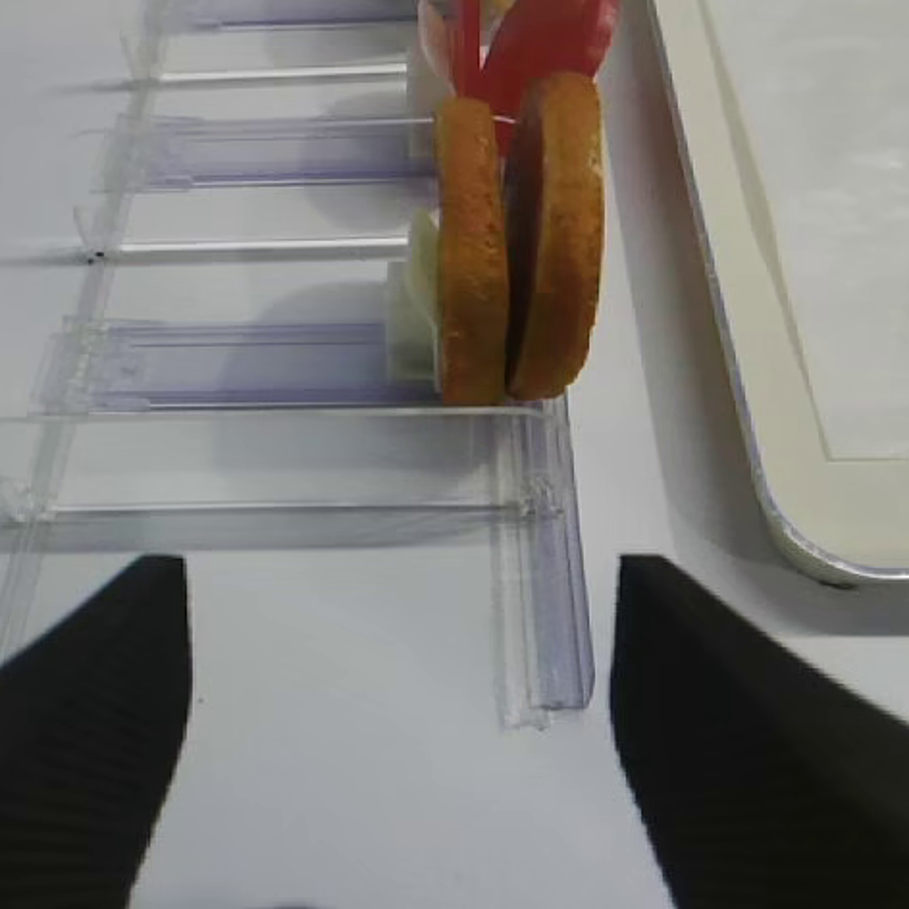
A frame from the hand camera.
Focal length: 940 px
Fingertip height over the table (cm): 16.1
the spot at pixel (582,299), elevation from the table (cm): 8.1
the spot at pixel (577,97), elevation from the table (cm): 10.4
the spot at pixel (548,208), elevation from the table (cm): 9.6
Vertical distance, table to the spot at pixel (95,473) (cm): 0.0
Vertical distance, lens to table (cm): 27.7
